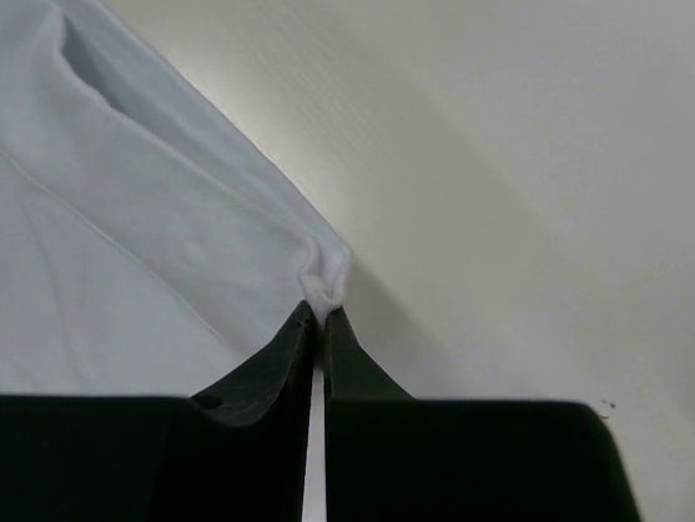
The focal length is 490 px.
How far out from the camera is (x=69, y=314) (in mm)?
338

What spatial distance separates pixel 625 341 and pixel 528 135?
0.155 metres

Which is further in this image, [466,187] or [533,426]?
[466,187]

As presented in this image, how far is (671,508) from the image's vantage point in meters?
0.334

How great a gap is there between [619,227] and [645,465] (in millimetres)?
162

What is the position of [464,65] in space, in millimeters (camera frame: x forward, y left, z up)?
(337, -82, 136)

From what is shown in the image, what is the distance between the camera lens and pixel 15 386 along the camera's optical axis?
0.338m

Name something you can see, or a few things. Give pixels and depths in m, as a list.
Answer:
- clothing (92, 241): 0.338 m

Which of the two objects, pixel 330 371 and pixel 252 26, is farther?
pixel 252 26

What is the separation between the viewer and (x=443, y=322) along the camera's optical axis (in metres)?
0.335

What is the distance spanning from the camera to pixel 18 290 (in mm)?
339

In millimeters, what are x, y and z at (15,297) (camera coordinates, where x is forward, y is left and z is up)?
(339, 234, -26)

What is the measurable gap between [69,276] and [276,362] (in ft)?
0.993

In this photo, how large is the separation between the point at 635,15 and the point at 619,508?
15.94 inches

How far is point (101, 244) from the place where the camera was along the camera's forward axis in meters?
0.338

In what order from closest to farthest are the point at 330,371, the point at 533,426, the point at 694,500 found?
the point at 533,426
the point at 330,371
the point at 694,500

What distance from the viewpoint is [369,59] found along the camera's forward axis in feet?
1.108

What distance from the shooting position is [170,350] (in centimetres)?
33.6
